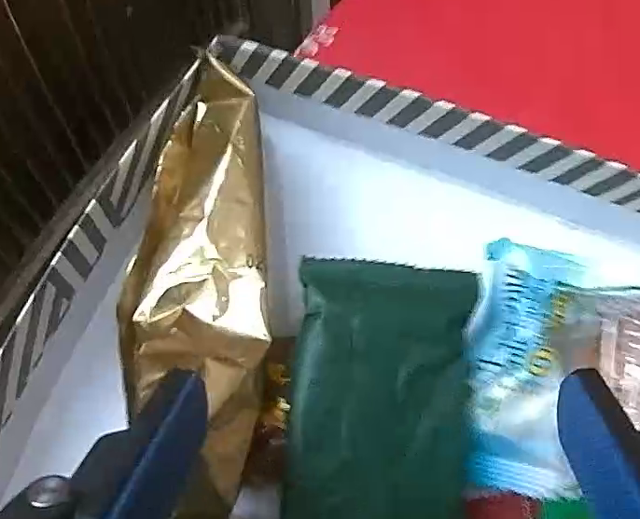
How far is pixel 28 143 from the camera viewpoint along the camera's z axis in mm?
391

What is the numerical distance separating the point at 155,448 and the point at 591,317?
0.391 ft

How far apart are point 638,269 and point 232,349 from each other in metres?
0.148

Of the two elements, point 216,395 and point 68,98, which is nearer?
point 216,395

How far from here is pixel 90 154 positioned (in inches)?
18.18

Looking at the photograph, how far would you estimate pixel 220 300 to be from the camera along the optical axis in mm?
151

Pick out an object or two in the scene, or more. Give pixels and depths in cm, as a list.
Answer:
- green packet (378,419): 14.1 cm
- striped box (480,138): 18.7 cm
- gold bag (201,268): 15.5 cm

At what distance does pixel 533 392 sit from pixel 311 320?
0.212 feet

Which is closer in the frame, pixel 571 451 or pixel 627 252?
pixel 571 451

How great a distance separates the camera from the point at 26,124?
1.250 feet

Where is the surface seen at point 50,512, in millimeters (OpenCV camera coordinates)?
(-40, 37, 71)

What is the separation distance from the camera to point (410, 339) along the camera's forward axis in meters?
0.150

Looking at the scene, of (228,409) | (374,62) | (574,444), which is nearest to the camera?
(574,444)

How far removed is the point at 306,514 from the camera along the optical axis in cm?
13.3

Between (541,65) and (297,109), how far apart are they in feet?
0.400

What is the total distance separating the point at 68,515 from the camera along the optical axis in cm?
7.2

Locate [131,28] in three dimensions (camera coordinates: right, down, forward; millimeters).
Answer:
(-162, -190, 435)

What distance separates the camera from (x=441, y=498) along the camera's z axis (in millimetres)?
137
